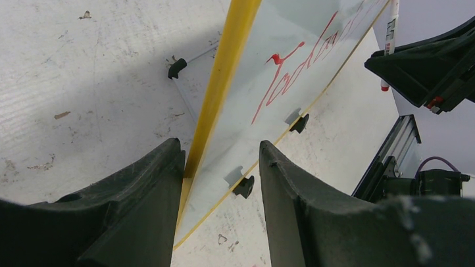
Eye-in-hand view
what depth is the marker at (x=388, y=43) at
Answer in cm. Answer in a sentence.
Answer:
The distance between the camera and the marker at (x=388, y=43) comes out to 33.3cm.
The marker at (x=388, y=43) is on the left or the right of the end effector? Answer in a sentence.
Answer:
To reach the marker at (x=388, y=43), the hand has to go right.
